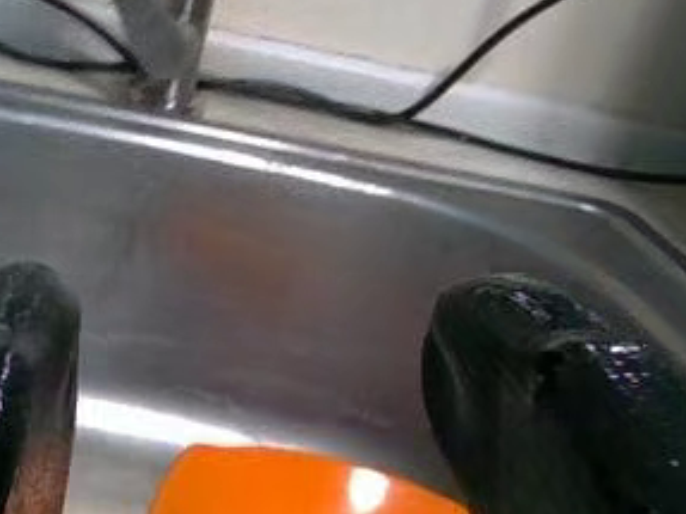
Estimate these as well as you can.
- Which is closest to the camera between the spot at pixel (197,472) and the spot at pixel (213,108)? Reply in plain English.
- Should be the spot at pixel (197,472).
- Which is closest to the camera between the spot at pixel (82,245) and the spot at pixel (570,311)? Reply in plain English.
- Should be the spot at pixel (570,311).
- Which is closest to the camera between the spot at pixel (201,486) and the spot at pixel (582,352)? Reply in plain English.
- Should be the spot at pixel (582,352).
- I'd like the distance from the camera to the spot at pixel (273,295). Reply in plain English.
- 21.5 inches.
